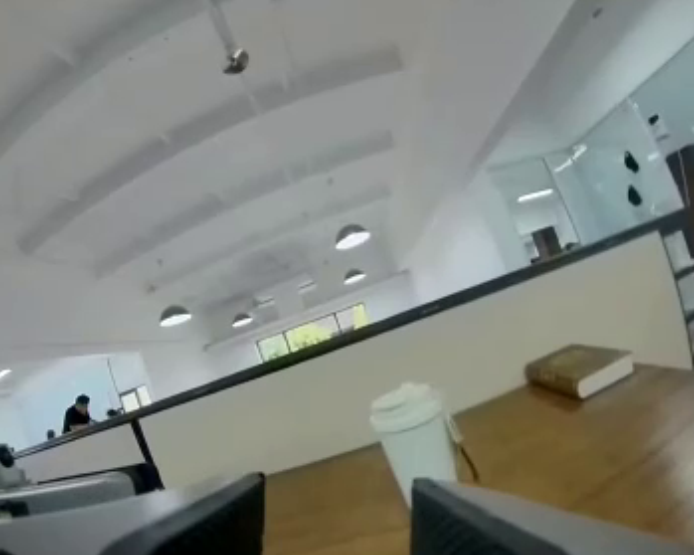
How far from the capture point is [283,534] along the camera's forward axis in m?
0.383

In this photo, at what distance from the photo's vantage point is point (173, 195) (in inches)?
146.71

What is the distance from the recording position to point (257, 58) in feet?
8.552

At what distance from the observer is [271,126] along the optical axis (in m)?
3.423

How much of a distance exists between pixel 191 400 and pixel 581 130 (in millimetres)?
4829

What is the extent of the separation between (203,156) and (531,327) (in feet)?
12.513

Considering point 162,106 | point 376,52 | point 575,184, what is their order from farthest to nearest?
point 575,184 > point 376,52 > point 162,106

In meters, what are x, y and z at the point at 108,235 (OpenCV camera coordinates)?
(-3.435, -0.729, 3.696)

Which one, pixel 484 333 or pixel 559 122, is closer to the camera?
pixel 484 333

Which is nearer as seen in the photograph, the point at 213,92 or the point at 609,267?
the point at 609,267

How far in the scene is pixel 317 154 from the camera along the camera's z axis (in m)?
4.179

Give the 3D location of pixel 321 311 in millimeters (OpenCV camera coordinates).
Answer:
(-562, 730, 6470)

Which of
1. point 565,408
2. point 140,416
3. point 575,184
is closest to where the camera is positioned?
point 565,408

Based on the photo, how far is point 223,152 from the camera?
3.466 meters

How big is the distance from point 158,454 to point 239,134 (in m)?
3.515

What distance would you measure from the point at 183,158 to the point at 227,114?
73.2 cm

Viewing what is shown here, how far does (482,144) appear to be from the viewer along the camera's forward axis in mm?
2557

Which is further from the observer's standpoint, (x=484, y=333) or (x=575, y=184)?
(x=575, y=184)

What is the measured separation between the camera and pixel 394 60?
3.163 meters

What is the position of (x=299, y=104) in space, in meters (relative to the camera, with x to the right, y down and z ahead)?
(-0.527, -2.005, 3.286)

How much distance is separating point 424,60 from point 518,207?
6.940 ft

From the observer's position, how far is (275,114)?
129.56 inches

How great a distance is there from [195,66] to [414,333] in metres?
3.102
